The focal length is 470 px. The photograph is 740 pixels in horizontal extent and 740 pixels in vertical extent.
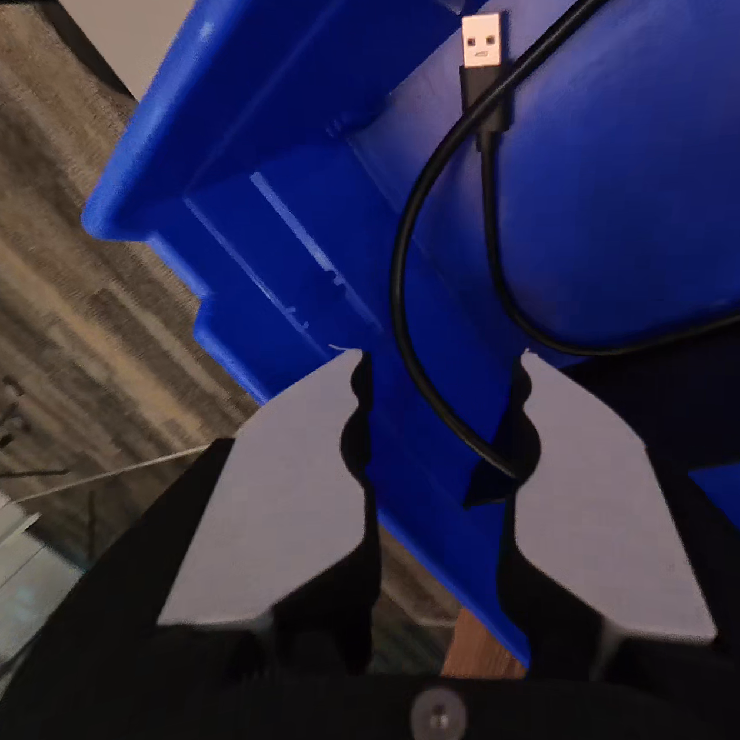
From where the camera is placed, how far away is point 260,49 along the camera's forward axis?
0.098m

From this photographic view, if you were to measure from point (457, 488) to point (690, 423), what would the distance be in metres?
0.086

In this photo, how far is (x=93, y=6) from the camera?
8.32 inches

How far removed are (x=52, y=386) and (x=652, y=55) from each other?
262.3 cm

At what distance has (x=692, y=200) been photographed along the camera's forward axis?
5.80 inches

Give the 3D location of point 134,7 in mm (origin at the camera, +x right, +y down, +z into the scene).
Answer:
(-86, -136, 204)

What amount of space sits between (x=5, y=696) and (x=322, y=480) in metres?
0.045

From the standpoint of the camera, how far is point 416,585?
6.927 feet

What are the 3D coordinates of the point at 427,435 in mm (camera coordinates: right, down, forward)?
(23, 25, 179)

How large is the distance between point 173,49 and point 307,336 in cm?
8.1

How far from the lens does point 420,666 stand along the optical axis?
2.720 metres

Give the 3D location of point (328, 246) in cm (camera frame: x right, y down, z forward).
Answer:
(-1.2, -4.2, 17.1)

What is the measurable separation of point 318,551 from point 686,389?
0.452ft

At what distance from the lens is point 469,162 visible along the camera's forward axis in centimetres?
17.6

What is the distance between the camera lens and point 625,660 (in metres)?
0.056

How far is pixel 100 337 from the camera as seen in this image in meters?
1.882

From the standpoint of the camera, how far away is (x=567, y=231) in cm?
17.2
